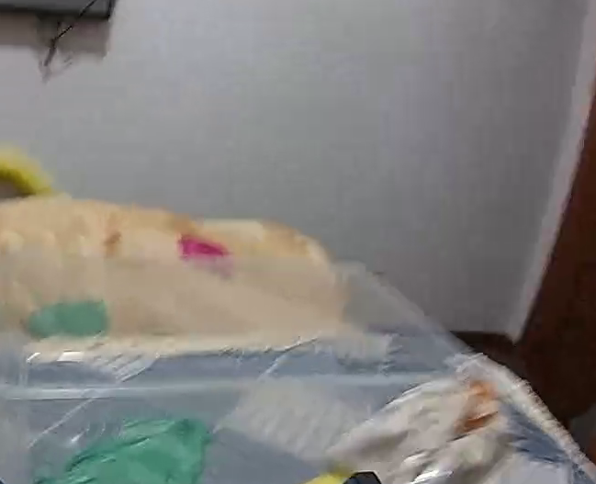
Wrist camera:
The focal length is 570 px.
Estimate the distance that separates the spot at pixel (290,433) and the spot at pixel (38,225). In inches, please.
about 24.5in

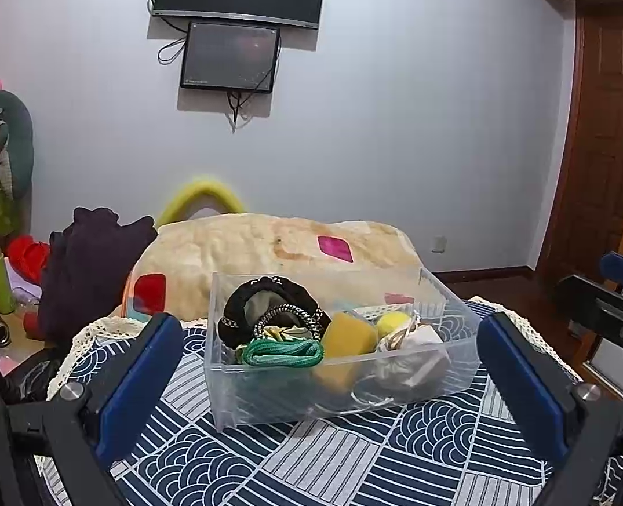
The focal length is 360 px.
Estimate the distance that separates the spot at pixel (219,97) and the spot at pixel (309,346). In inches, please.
about 56.0in

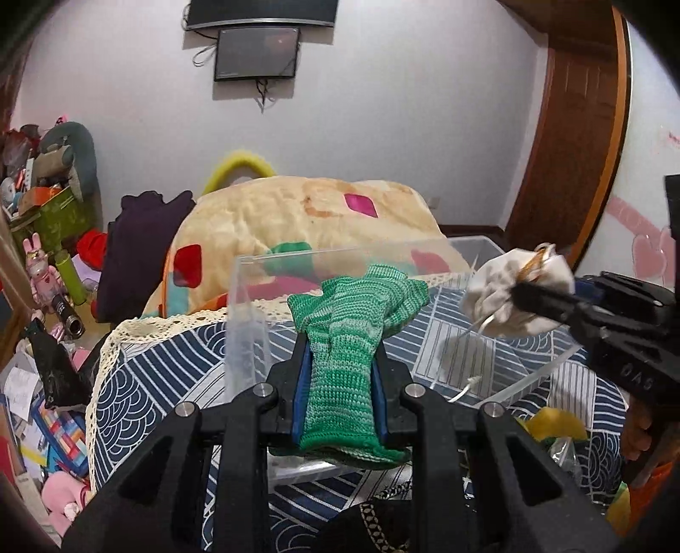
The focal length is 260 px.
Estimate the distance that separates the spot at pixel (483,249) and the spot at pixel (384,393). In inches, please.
about 9.4in

